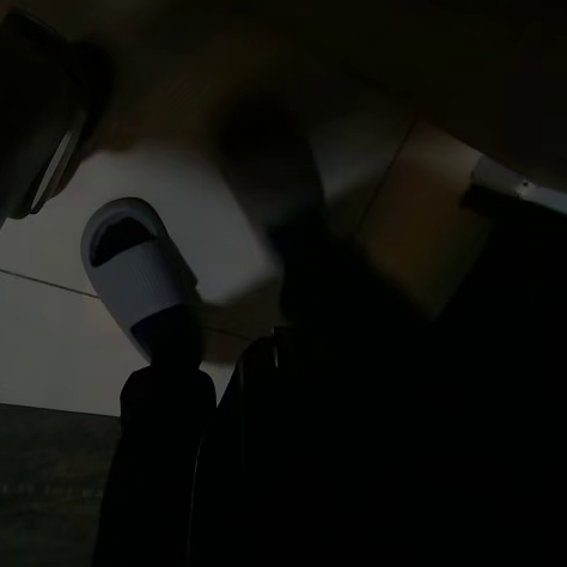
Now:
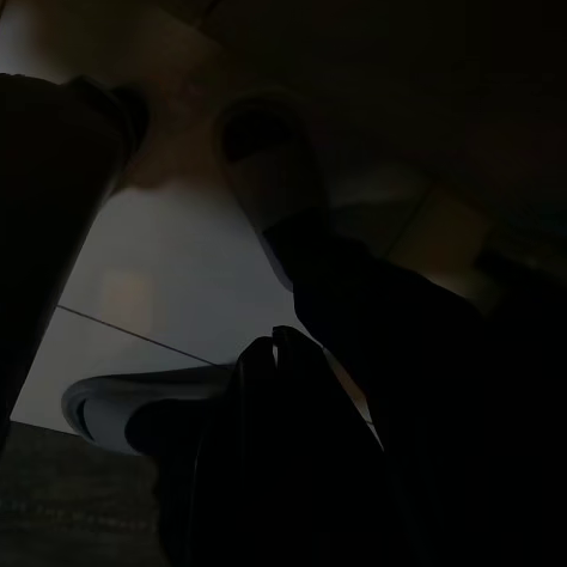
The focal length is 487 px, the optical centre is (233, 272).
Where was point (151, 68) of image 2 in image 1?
[110, 20]
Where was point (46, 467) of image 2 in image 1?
[49, 447]
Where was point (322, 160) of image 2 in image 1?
[296, 105]
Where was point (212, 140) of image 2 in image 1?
[181, 93]
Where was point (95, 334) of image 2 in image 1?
[83, 307]
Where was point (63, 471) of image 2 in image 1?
[68, 450]
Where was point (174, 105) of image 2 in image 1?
[138, 59]
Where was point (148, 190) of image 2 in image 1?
[121, 152]
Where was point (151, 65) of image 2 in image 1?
[109, 16]
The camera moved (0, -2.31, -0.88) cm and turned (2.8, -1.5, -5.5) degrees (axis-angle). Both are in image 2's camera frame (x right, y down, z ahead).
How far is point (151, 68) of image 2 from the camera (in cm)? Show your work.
In image 1: (110, 20)
Lens distortion: small
Corrected for the turn = (110, 20) rotated by (-2.8, 1.5, 5.5) degrees = (149, 41)
Disparity in y = 41 − 68 = -27 px
Pixels from centre = 41 − 272 = -231 px
Depth = (focal length × move down − pixels from centre × move ahead) ÷ disparity = (487 × (-2.31) − (-231) × (-0.88)) ÷ (-27) = (-1124.97 − 203.28) ÷ (-27) = -1328.25 ÷ (-27) = 49.2 cm
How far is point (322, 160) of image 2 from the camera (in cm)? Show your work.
In image 1: (296, 105)
Lens distortion: small
Corrected for the turn = (296, 105) rotated by (-2.8, 1.5, 5.5) degrees = (322, 138)
Disparity in y = 138 − 160 = -22 px
Pixels from centre = 138 − 272 = -134 px
Depth = (focal length × move down − pixels from centre × move ahead) ÷ disparity = (487 × (-2.31) − (-134) × (-0.88)) ÷ (-22) = (-1124.97 − 117.92) ÷ (-22) = -1242.89 ÷ (-22) = 56.5 cm
